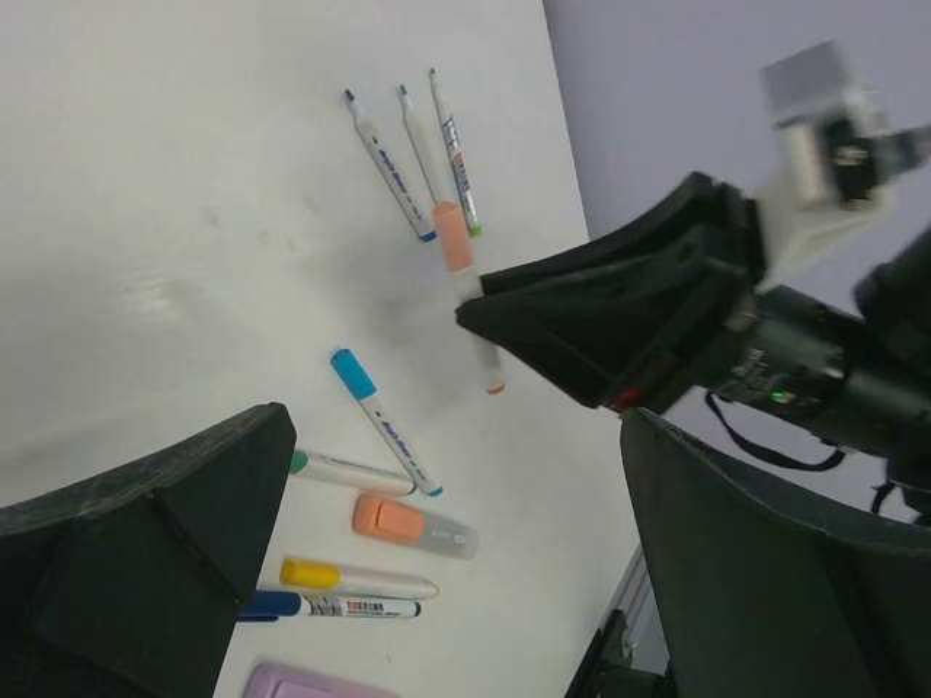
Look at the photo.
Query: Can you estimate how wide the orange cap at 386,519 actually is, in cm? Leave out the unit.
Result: 2.2
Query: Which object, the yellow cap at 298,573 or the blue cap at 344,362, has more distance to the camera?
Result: blue cap
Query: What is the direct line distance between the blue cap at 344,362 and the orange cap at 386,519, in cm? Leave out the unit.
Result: 9.3
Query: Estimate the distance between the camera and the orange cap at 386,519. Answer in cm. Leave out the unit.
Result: 32.6
